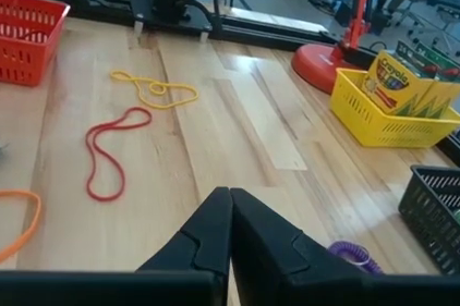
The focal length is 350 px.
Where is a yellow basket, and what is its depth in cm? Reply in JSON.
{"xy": [379, 129], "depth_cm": 42.8}
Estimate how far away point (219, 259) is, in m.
0.063
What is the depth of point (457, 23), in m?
4.088
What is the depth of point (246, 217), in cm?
8.3
